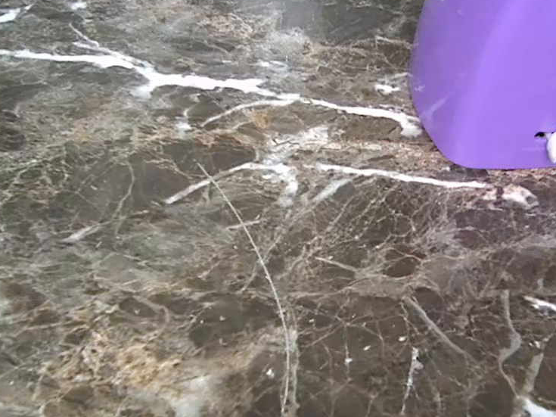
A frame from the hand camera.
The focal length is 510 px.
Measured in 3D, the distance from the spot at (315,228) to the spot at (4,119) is 151 millimeters.
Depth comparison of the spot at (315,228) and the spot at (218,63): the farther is the spot at (218,63).
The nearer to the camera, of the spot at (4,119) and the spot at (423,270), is the spot at (423,270).
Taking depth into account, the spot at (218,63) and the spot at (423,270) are 157 millimeters apart.
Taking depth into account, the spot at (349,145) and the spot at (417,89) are 47 millimeters apart.
